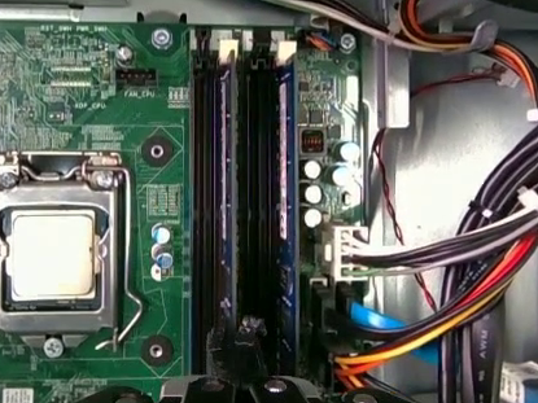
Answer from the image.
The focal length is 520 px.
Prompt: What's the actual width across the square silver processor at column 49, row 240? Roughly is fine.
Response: approximately 3 centimetres

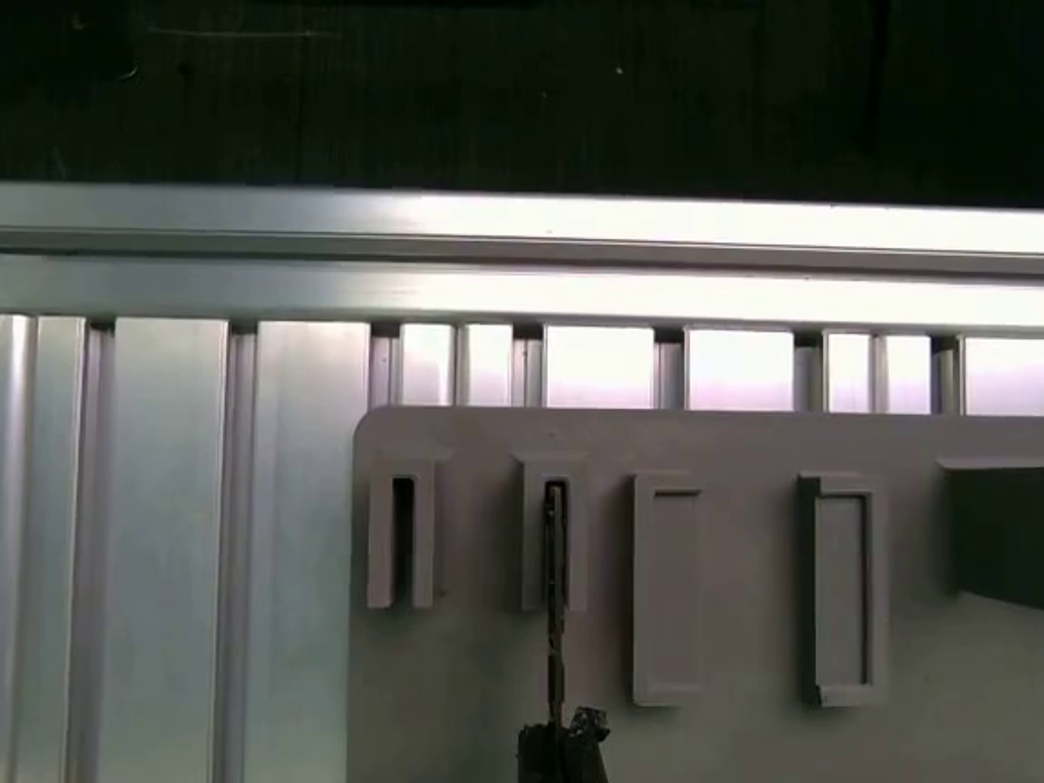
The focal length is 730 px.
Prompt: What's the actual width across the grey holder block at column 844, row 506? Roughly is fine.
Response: approximately 2 centimetres

